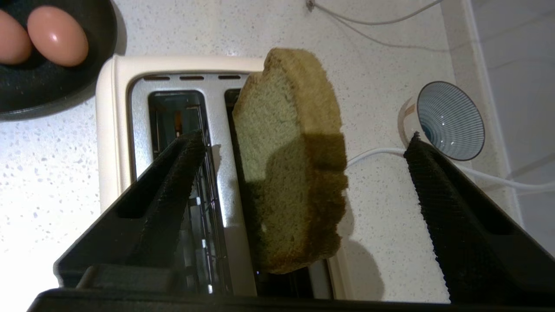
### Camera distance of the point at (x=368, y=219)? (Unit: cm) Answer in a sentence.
From where the picture was taken, the point at (x=368, y=219) is about 36.2 cm away.

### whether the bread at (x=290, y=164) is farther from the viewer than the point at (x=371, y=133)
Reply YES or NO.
NO

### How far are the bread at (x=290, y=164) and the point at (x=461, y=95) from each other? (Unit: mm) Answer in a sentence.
The actual distance between the bread at (x=290, y=164) and the point at (x=461, y=95) is close to 410 mm.

